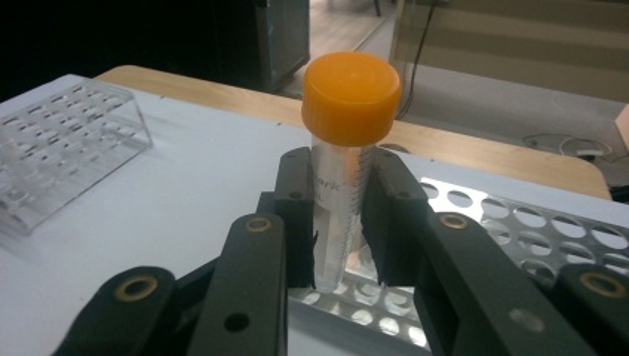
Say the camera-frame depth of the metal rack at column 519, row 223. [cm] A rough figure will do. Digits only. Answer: 21
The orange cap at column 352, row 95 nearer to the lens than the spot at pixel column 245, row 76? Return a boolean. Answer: true
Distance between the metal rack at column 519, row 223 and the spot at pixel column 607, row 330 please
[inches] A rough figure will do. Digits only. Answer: 7
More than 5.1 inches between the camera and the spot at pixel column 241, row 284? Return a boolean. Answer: false
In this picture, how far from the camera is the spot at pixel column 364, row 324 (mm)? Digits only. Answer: 223
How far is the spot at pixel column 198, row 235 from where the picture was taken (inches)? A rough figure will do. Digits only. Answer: 12
